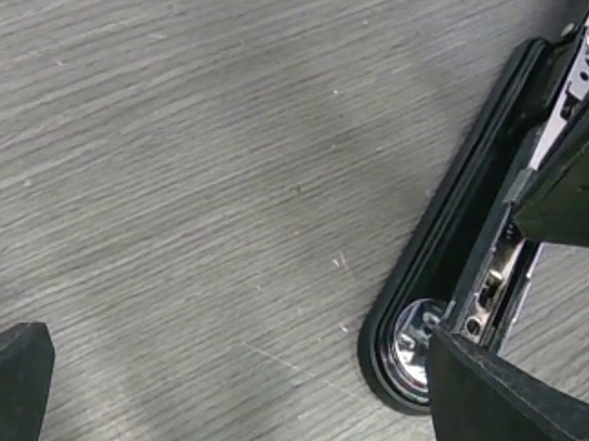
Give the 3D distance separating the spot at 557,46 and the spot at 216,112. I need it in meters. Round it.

About 0.13 meters

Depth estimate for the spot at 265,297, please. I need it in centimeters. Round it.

About 23 centimeters

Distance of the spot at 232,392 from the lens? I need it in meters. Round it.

About 0.22 meters

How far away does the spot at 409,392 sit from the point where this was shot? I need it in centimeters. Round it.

About 23 centimeters

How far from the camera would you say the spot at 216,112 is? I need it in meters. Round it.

About 0.25 meters

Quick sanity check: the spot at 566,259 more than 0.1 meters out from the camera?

Yes

